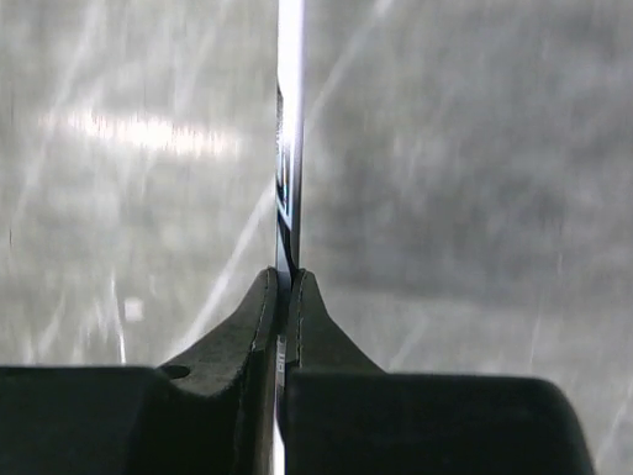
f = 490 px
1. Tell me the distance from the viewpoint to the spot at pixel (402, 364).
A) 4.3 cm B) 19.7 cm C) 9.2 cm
B)
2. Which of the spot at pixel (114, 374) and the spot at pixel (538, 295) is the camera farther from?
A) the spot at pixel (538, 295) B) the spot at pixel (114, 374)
A)
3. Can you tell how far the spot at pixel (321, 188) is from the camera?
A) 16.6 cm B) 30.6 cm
A)
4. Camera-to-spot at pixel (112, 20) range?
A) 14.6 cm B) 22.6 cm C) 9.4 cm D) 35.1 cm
A)
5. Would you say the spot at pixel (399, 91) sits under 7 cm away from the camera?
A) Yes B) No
B)
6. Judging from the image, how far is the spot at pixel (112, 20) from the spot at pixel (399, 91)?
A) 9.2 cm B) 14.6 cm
A)
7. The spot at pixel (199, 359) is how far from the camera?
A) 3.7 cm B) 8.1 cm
B)
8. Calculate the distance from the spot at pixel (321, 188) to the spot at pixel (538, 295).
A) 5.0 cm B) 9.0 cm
B)
